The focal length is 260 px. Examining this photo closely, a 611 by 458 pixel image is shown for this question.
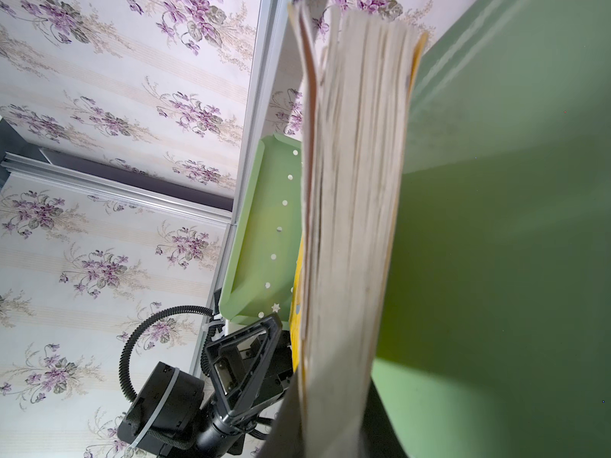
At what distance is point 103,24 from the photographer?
1.358ft

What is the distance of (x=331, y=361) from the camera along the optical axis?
6.8 cm

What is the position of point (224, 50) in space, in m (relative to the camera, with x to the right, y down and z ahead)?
(-0.122, -0.256, 0.405)

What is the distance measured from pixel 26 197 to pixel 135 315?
0.393 metres

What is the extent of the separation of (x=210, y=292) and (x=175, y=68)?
53.9cm

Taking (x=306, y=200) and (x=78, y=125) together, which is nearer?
(x=306, y=200)

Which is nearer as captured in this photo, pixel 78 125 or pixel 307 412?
pixel 307 412

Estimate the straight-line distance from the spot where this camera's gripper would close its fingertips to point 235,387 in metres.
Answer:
0.182

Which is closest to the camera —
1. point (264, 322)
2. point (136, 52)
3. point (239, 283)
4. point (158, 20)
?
point (264, 322)

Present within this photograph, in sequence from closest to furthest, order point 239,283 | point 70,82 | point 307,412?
1. point 307,412
2. point 239,283
3. point 70,82

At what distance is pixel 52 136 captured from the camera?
720 mm

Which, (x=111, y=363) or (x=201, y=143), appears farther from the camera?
(x=111, y=363)

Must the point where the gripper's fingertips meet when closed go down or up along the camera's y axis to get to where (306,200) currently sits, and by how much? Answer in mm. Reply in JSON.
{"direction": "up", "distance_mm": 57}

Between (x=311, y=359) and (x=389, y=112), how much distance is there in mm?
65

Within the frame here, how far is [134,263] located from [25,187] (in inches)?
12.46

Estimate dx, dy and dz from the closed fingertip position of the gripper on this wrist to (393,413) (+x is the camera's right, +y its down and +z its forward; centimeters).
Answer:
(3.0, 2.4, 1.3)

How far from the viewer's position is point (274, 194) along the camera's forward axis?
0.976 ft

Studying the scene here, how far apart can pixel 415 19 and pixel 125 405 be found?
939 mm

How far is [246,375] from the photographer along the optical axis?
238 mm

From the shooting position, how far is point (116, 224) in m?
0.775

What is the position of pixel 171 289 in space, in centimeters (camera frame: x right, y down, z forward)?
(-37.6, 16.2, 77.3)

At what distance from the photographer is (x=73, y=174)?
751 millimetres

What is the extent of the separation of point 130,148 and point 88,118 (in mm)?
97

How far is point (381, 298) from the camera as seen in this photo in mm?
69

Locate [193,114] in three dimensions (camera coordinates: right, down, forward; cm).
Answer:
(-22.7, -22.0, 55.1)

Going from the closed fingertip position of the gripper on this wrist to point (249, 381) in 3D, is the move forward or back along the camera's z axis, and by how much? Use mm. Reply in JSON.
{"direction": "forward", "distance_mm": 142}

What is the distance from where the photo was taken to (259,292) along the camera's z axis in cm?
28.6
